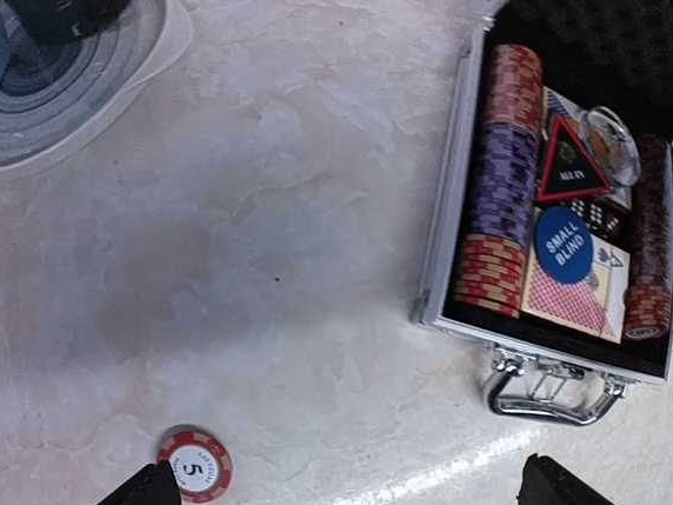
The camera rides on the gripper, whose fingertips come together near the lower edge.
the blue button near [565, 250] offset above or below gripper aim (wrist camera): 0.6 cm up.
gripper aim correction toward the triangle near [572, 175]: 14.1 cm right, then 4.8 cm up.
shift to point the fingers at the case near [630, 58]: 20.6 cm right, then 13.6 cm up.
the blue button near [565, 250] distance to camera: 22.5 cm.
L/R of the blue button near [565, 250] w.r.t. gripper: Right.
fingertip plane to the case near [630, 58]: 20.2 cm.
approach-axis distance from fingertips to the triangle near [572, 175]: 16.7 cm.
